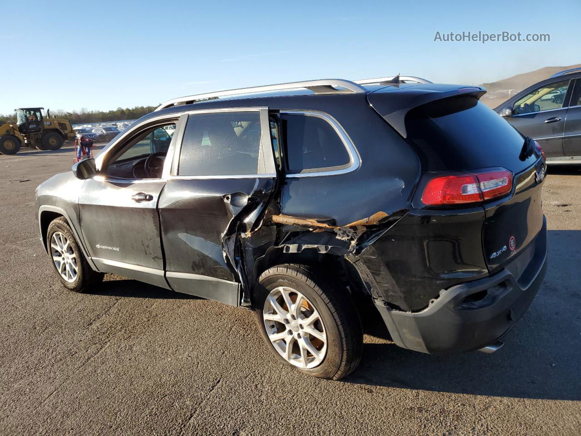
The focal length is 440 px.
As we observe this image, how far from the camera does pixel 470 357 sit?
10.1 ft

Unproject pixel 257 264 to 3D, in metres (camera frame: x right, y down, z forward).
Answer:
(-0.23, 0.32, 3.05)

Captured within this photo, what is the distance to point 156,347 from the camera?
3.49 metres

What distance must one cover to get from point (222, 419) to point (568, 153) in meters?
7.60

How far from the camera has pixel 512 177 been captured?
8.27 feet

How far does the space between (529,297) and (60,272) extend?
441 cm

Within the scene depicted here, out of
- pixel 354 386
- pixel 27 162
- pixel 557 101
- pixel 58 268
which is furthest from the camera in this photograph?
pixel 27 162

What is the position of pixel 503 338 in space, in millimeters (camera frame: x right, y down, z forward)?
(1412, 797, 2918)

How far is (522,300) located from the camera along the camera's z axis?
2.63m

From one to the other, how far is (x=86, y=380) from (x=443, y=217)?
266 cm

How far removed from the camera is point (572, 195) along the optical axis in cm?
679

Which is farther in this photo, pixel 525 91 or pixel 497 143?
pixel 525 91

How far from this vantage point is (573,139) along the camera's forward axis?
7.47m

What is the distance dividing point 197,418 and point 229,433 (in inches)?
9.9

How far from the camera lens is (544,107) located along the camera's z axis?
8031 mm

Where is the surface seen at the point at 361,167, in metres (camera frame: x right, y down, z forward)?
(0.42, -0.30, 2.59)

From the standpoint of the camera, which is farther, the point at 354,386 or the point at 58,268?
the point at 58,268

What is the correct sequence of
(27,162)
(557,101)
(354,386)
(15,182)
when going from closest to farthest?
1. (354,386)
2. (557,101)
3. (15,182)
4. (27,162)

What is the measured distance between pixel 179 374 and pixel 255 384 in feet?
1.88

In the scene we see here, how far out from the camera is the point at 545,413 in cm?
247

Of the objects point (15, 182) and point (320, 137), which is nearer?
point (320, 137)

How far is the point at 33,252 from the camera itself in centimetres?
610

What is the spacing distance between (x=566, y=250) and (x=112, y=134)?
1324 inches
